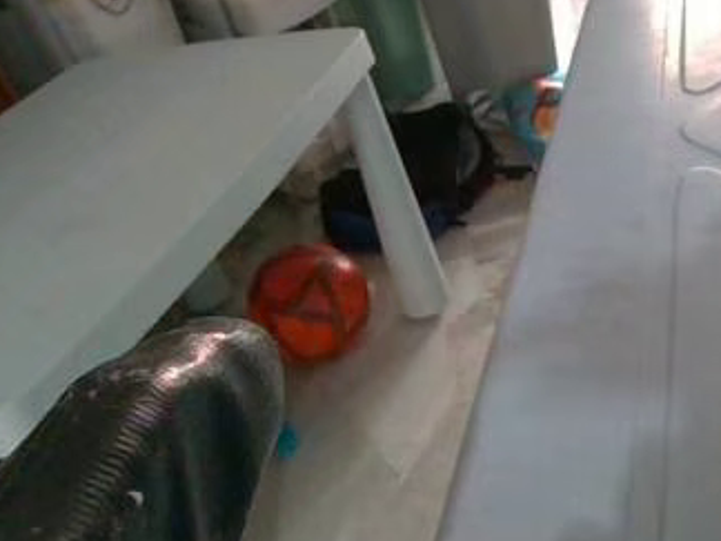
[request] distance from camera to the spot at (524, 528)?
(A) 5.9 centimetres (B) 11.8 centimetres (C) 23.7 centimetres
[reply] B
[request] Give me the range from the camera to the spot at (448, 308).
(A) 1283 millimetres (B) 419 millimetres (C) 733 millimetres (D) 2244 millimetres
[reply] A
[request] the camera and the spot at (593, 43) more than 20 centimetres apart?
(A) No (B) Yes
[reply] B
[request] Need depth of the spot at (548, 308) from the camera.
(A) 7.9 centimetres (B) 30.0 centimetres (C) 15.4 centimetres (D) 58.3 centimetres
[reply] C
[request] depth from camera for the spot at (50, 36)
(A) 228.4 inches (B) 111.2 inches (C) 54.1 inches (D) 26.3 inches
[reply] C
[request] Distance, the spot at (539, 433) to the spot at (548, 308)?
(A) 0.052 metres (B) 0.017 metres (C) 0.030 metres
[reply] C
